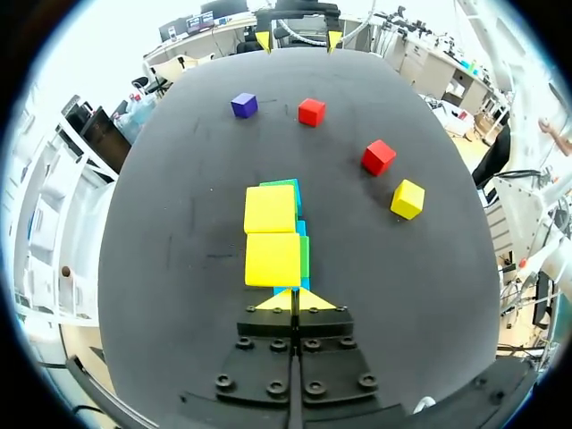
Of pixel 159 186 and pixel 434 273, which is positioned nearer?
pixel 434 273

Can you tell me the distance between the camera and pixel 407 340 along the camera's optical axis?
151 millimetres

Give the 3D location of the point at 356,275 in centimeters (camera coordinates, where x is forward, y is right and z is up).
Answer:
(18.3, 6.4, -6.0)

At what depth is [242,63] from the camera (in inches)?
15.15

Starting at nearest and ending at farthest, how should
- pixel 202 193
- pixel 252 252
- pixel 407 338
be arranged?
pixel 252 252 < pixel 407 338 < pixel 202 193

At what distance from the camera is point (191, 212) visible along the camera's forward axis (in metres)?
0.214

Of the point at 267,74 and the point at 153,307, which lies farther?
the point at 267,74

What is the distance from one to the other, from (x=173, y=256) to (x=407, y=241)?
0.282m

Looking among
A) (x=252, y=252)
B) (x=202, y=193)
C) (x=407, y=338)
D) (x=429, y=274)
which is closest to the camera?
(x=252, y=252)

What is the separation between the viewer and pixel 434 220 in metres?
0.204

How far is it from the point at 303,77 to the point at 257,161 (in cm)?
26.5

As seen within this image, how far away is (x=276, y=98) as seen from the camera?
11.71 inches

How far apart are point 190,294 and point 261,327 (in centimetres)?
15.1

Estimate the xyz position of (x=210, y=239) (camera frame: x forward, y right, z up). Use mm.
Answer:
(201, -97, -23)

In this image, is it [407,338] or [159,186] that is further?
[159,186]

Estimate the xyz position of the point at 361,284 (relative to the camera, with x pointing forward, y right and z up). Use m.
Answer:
(0.180, 0.070, -0.069)

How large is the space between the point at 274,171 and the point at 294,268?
15.9 centimetres

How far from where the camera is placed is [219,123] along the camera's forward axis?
27.6cm

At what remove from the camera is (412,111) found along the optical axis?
294 millimetres

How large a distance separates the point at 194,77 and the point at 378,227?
612mm

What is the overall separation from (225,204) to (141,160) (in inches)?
9.15

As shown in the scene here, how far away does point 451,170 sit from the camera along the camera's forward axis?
237mm

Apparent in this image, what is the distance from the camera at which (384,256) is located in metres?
0.190
